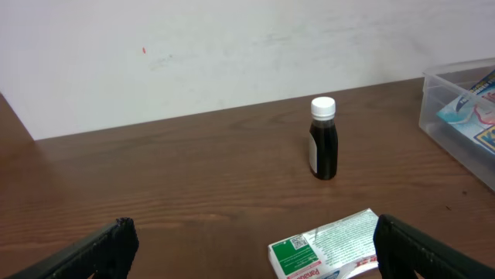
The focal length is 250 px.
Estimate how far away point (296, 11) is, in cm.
51.3
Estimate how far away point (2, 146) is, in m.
0.569
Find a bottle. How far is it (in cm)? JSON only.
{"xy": [323, 142], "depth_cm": 32.9}
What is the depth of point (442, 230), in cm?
26.6
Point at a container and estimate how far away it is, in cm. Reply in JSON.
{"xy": [445, 86], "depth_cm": 33.7}
